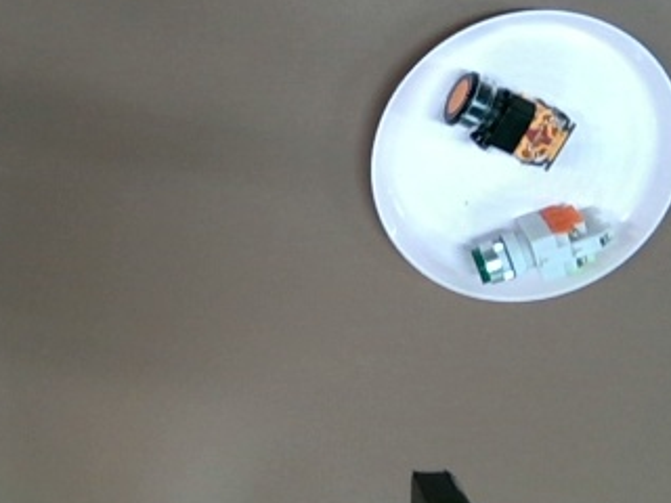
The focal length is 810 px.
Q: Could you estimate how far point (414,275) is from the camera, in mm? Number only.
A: 551
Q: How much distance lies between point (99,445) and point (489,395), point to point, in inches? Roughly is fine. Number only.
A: 11
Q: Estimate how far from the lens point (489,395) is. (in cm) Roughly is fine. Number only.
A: 59
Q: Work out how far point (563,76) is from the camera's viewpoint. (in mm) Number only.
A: 494
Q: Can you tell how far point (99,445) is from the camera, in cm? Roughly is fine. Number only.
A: 60
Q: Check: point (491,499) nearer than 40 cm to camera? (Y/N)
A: N
